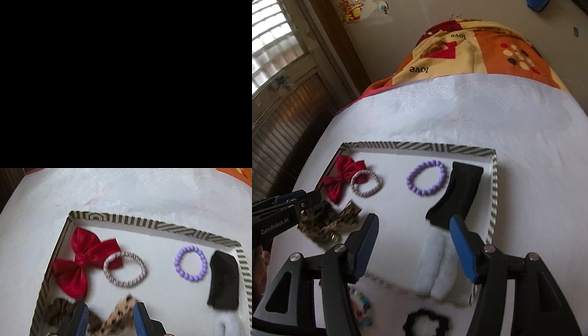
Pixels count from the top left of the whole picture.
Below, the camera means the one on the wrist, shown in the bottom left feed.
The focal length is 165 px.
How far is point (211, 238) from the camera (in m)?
0.262
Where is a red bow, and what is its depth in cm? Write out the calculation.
Location: (82, 262)
Opposite edges: (60, 288), (98, 238)
Size in pixels = √((98 − 60)² + (288 − 238)²) = 63 px
True size ≈ 9.3 cm
Depth = focal length × true size ÷ size in pixels = 165 × 9.3 ÷ 63 = 24.4 cm
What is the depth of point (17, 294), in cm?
22.1
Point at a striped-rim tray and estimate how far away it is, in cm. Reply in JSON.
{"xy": [138, 221], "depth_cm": 26.5}
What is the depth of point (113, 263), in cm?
24.7
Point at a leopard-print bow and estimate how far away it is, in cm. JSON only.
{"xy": [117, 321], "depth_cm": 18.5}
